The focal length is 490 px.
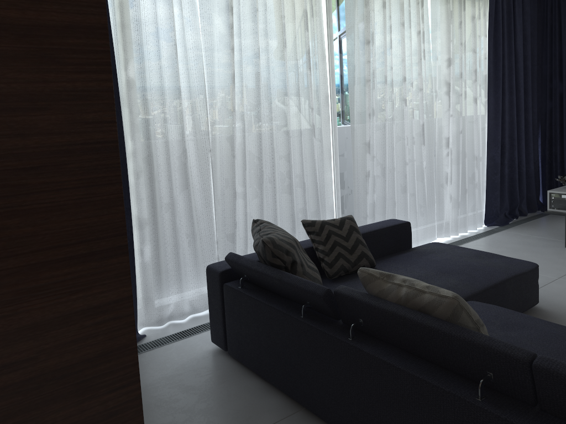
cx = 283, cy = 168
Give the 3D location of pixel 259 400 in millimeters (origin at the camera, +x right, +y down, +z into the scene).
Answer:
(-111, 1096, 2303)

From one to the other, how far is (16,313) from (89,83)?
580 mm

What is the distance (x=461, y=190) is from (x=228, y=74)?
9.65 feet

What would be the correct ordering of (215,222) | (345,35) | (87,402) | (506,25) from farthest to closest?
(506,25)
(345,35)
(215,222)
(87,402)

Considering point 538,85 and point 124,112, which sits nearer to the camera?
point 124,112

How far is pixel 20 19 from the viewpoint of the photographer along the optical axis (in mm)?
1124

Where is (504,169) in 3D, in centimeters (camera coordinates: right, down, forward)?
(249, 1, 548)

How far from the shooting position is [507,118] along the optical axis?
5419mm

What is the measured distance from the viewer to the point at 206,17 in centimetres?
327

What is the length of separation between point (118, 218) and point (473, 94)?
179 inches

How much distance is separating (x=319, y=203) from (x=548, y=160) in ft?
11.6

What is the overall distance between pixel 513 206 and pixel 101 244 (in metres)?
5.39

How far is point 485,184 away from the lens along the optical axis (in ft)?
17.5

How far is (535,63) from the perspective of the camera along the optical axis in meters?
5.74

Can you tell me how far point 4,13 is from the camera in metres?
1.10

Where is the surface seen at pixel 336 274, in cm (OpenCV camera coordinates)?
(32, 64, 293)

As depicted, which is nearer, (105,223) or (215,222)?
(105,223)

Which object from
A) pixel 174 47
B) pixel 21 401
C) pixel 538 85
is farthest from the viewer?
pixel 538 85

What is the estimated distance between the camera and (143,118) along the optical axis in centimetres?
302

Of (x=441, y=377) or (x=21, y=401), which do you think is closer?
(x=21, y=401)

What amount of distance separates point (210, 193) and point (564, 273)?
279 cm

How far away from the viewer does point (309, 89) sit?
12.4 ft

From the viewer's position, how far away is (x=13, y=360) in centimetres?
115
